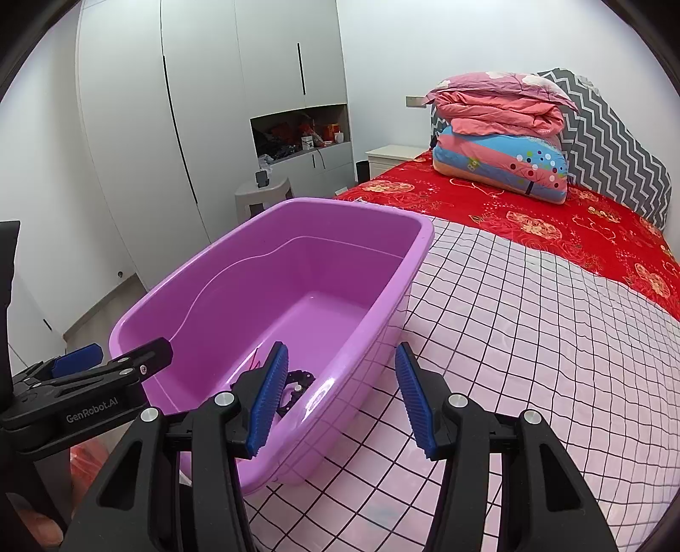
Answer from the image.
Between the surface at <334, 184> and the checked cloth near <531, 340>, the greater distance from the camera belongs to the surface at <334, 184>.
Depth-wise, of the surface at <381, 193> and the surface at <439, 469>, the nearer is the surface at <439, 469>.
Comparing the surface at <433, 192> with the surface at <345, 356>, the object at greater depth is the surface at <433, 192>.
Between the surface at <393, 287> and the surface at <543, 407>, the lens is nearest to the surface at <393, 287>.
